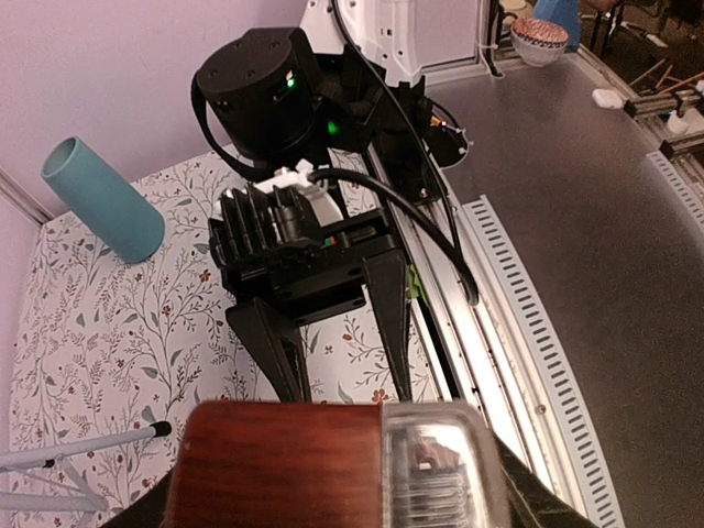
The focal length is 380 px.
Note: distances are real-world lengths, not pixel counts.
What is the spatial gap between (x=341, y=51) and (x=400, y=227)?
10.73 inches

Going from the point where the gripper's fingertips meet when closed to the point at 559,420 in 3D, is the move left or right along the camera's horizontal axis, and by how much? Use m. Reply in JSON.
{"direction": "right", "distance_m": 0.227}

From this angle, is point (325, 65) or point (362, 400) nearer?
point (325, 65)

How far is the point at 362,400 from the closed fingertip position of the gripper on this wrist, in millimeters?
315

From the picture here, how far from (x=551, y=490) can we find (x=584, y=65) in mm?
783

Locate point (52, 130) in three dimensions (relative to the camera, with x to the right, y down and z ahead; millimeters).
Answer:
(-562, -245, 530)

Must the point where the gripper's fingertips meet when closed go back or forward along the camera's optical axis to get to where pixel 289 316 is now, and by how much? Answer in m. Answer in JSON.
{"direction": "forward", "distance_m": 0.139}

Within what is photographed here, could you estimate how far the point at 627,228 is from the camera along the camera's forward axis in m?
0.429

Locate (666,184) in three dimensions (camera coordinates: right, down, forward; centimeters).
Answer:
(51.7, -12.2, 45.1)

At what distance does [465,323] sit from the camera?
0.410m

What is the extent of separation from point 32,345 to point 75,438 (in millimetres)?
218

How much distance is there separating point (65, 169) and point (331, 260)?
39.3cm

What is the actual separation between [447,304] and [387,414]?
377 mm

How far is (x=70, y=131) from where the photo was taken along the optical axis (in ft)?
1.803

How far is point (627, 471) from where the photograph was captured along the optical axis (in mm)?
287

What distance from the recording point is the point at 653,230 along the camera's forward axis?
0.419 meters

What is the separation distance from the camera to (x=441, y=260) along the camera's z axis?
17.91 inches

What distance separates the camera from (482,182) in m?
0.504

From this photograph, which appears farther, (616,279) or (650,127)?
(650,127)

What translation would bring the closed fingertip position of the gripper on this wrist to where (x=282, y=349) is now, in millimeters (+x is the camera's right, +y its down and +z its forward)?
(-36, -3, 103)

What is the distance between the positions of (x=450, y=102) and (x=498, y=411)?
0.497m

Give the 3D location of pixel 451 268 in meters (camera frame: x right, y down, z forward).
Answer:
(0.126, 0.012, 0.448)

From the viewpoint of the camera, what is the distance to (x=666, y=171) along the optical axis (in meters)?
0.463

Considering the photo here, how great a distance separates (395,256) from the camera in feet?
0.616

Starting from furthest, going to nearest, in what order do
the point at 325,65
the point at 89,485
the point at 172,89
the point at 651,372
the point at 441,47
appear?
the point at 441,47 → the point at 172,89 → the point at 89,485 → the point at 651,372 → the point at 325,65

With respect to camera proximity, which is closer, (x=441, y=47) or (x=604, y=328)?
(x=604, y=328)

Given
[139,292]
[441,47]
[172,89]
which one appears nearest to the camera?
[139,292]
